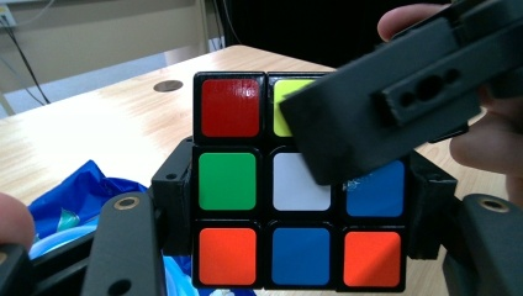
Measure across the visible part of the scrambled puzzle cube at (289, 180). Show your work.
True size: about 5.7 cm
Opposite edges: (190, 179), (406, 183)
Size in the image = sqrt((406 - 190)^2 + (183 - 179)^2) = 216 px
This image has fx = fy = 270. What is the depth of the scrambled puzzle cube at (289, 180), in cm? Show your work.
Distance from the camera = focal length * true size / size in the image = 270 * 5.7 / 216 = 7.1 cm
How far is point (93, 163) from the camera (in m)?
0.23
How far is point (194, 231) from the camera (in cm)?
7.3
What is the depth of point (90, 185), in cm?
21.5
